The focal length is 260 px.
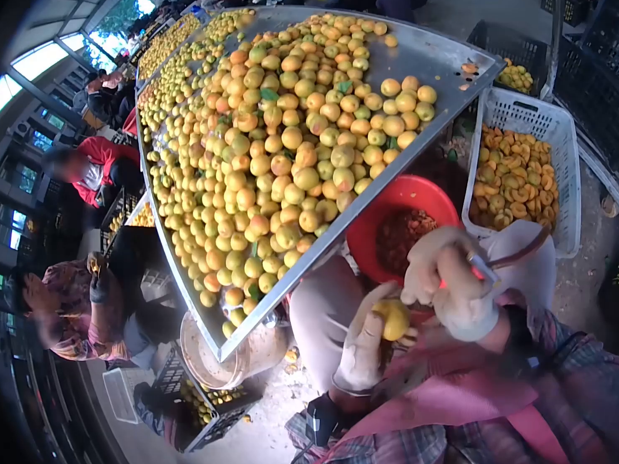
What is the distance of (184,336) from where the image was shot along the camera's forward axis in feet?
2.599

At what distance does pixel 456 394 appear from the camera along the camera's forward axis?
19.7 centimetres

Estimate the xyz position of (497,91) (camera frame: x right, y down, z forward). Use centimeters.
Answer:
(58.3, -46.9, 57.1)

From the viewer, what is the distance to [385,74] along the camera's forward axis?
0.613 m

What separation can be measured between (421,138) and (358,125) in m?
0.152

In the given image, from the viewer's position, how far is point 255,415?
91.1cm

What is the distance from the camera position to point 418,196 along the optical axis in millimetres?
693

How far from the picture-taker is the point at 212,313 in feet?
1.957

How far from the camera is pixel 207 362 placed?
2.644 feet

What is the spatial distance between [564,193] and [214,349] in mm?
1067

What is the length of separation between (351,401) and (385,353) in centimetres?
8.3

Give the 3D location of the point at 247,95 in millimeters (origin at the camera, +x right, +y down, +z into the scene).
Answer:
(-166, -331, 556)

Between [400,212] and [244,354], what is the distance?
66.6 cm

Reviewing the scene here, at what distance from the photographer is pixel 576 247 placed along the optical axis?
1.237 ft

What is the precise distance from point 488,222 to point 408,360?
20.18 inches

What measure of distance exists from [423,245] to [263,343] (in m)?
0.740

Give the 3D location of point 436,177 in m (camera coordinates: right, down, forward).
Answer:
(0.433, -0.194, 0.795)

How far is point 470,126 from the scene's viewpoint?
815 millimetres
